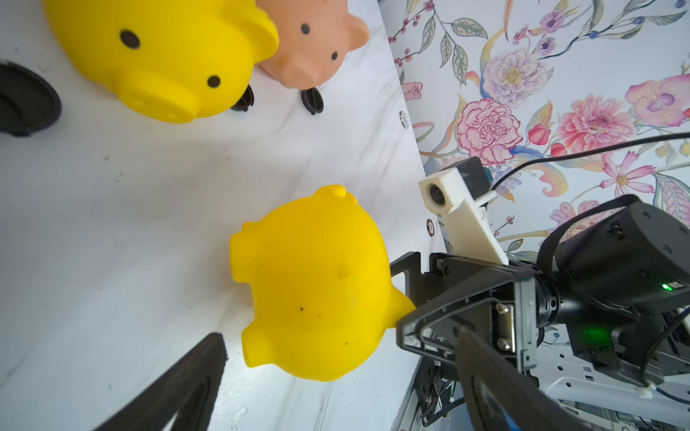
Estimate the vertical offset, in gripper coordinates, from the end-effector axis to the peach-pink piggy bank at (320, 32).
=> up: 0.12 m
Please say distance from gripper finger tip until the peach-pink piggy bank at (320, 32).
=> approx. 0.22 m
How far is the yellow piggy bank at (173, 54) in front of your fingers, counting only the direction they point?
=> approx. 0.08 m
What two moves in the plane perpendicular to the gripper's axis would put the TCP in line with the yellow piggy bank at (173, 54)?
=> left: 0.08 m and up: 0.10 m
